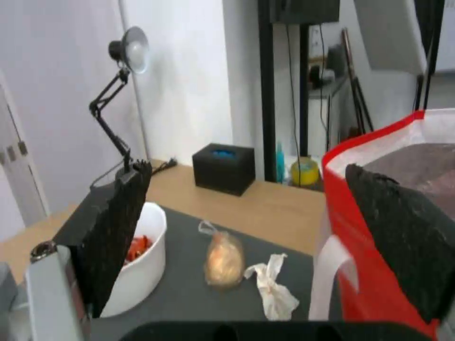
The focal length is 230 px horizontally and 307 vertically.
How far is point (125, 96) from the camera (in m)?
1.112
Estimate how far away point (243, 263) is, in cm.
50.2
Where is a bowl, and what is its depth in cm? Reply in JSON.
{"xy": [147, 256], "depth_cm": 46.1}
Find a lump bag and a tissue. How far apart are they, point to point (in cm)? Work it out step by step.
Lump bag: at (222, 258), depth: about 48.9 cm
Tissue: at (275, 285), depth: about 45.1 cm
Difference in the image plane: about 10.8 cm
Depth difference = 48.9 - 45.1 = 3.8 cm
Straight-line distance = sqrt(difference in the image plane^2 + depth difference^2) = sqrt(10.8^2 + 3.8^2) = 11.4 cm
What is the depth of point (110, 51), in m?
0.847
